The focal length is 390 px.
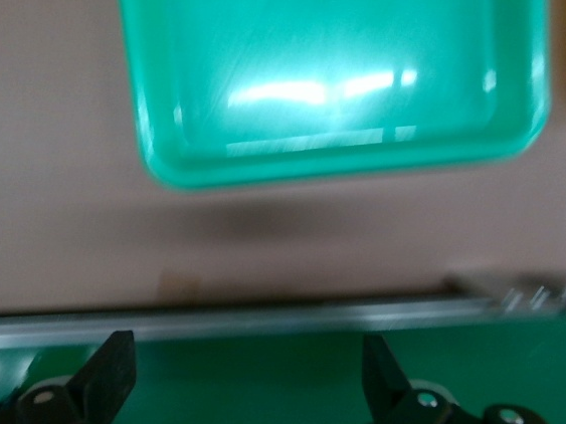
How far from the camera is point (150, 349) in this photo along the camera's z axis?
8.35 inches

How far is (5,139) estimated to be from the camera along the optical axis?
26.7cm

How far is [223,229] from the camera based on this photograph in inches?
10.72

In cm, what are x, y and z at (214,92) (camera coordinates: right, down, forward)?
(-4.6, -8.0, 26.0)

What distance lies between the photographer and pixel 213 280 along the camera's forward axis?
10.93 inches

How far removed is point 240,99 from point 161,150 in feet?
0.205

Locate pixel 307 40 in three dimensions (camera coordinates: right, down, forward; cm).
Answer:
(1.6, -11.4, 25.4)

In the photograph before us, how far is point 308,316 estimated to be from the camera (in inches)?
8.76

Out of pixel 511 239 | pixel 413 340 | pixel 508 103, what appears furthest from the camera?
pixel 511 239

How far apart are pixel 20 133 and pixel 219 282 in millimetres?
174

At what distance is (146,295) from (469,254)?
0.231 meters

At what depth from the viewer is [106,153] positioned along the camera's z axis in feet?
0.875

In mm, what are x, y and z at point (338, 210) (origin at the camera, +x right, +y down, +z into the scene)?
(38, -1, 269)

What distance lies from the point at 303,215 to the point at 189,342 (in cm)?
11.1

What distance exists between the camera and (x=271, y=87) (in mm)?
259

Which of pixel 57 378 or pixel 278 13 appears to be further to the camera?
pixel 278 13

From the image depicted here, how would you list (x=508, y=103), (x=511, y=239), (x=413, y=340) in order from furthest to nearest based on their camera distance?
(x=511, y=239) > (x=508, y=103) > (x=413, y=340)

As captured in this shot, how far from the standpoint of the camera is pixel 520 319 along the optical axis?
0.207m

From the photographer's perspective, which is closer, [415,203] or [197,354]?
[197,354]

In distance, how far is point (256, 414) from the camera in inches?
8.43

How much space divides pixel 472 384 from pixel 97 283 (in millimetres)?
249

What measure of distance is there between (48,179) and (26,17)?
11.0 centimetres

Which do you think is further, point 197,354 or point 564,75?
point 564,75
